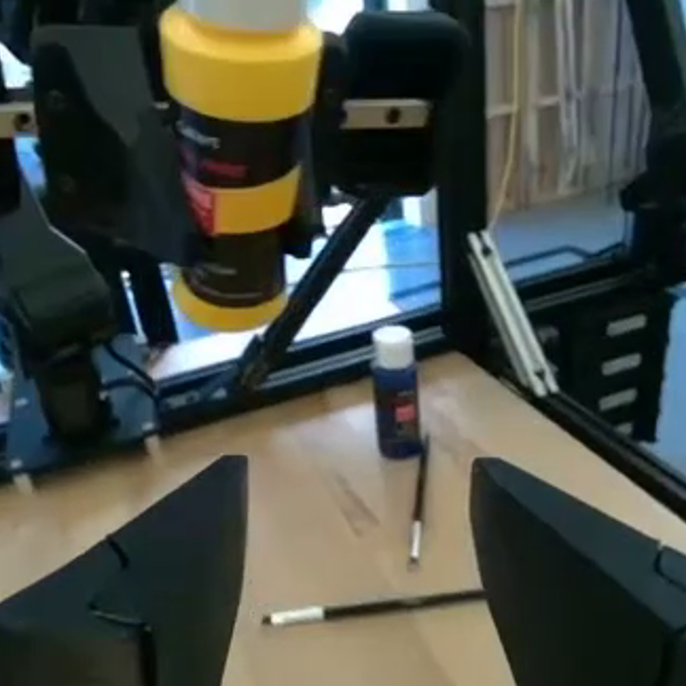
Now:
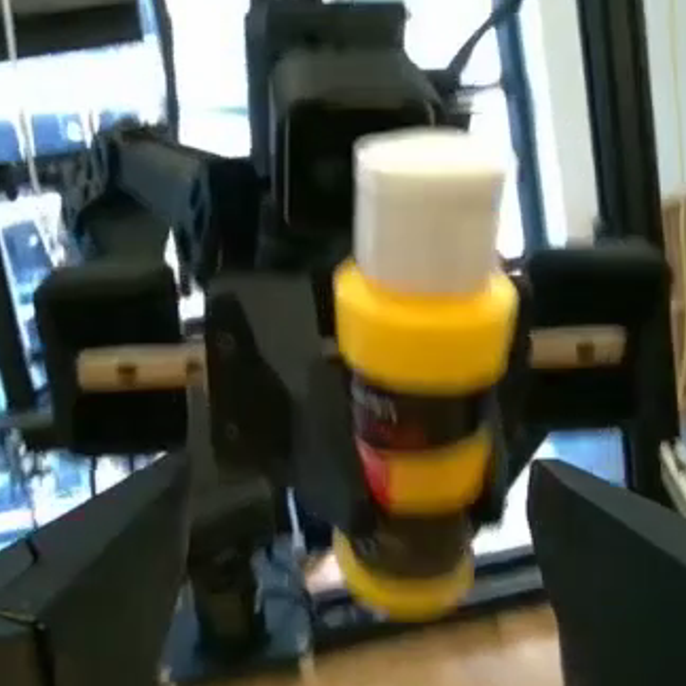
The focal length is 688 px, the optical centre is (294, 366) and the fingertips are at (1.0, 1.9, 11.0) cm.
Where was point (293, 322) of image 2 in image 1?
[122, 75]
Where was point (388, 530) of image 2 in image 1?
[214, 258]
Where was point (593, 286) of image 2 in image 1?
[402, 55]
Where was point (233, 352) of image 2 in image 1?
[63, 106]
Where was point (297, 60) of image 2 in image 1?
out of view
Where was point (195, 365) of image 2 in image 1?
[24, 117]
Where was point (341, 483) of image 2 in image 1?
[174, 221]
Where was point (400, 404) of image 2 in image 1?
[223, 138]
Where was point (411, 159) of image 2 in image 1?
out of view
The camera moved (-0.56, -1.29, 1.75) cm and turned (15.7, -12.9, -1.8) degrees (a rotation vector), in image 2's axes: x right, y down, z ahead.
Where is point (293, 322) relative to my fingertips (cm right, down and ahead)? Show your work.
Match in image 1: (122, 75)
Lens distortion: small
With the camera's turn undone = (122, 75) rotated by (-15.7, 12.9, 1.8) degrees = (293, 282)
Disparity in y = 282 - 322 = -40 px
Pixels from centre = 282 - 366 = -84 px
Depth = (focal length * move down - pixels from centre * move ahead) / disparity = (688 * (-1.29) - (-84) * 1.75) / (-40) = (-887.52 - (-147)) / (-40) = -740.52 / (-40) = 18.5 cm
Right of the camera = (x - centre x) * depth / focal length = (293 - 294) * 18.5 / 688 = 0.0 cm
Down from the camera = (y - centre y) * depth / focal length = (322 - 366) * 18.5 / 688 = -1.2 cm
From the fingertips = (right, down, depth) - fingertips = (0.0, -1.2, 18.5) - (1.0, 1.9, 11.0) = (-1.0, -3.1, 7.5) cm
Between the fingers? no
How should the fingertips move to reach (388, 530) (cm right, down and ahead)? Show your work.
Match in image 1: (214, 258)
Lens distortion: small
With the camera's turn undone = (214, 258) rotated by (-15.7, 12.9, 1.8) degrees = (371, 449)
Disparity in y = 449 - 530 = -81 px
Pixels from centre = 449 - 366 = 83 px
Depth = (focal length * move down - pixels from centre * move ahead) / disparity = (688 * (-1.29) - 83 * 1.75) / (-81) = (-887.52 - 145.25) / (-81) = -1032.77 / (-81) = 12.8 cm
Right of the camera = (x - centre x) * depth / focal length = (388 - 294) * 12.8 / 688 = 1.7 cm
Down from the camera = (y - centre y) * depth / focal length = (530 - 366) * 12.8 / 688 = 3.1 cm
From the fingertips = (right, down, depth) - fingertips = (1.7, 3.1, 12.8) - (1.0, 1.9, 11.0) = (0.7, 1.2, 1.8) cm
Between the fingers? maybe
